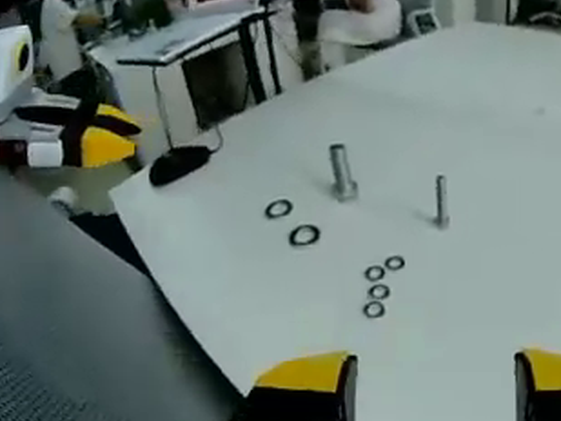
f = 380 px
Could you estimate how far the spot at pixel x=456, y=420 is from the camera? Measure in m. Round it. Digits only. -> 0.22
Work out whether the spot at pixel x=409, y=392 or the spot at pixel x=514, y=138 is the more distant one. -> spot at pixel x=514, y=138
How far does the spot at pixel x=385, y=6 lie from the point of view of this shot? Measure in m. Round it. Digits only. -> 2.08
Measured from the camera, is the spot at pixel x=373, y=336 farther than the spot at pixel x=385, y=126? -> no
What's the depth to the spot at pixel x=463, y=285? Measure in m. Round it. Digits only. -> 0.31
